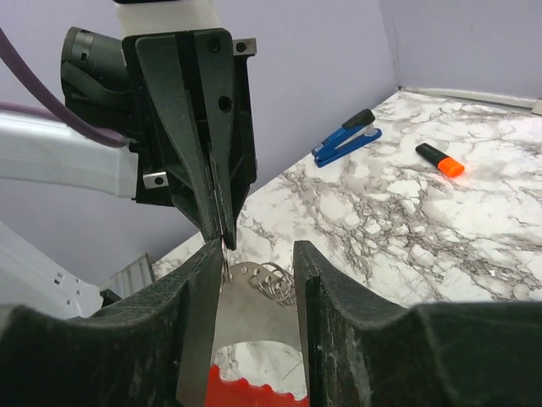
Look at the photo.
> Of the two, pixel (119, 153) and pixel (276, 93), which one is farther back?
pixel (276, 93)
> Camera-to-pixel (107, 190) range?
29.7 centimeters
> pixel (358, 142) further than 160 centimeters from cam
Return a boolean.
false
